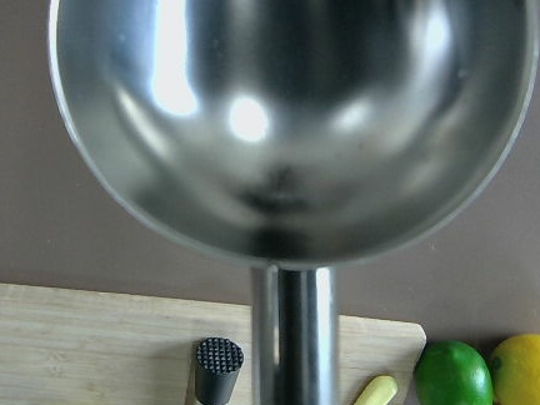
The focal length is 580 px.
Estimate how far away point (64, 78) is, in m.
0.116
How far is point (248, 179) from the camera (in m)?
0.111
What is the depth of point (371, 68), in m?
0.118
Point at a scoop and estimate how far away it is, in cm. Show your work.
Position in the image: (293, 29)
Edges: (69, 130), (518, 130)
Apparent size = 518 - 69 = 449 px
Actual size ≈ 8.8 cm
Depth = focal length × actual size / apparent size = 580 × 8.8 / 449 = 11.4 cm
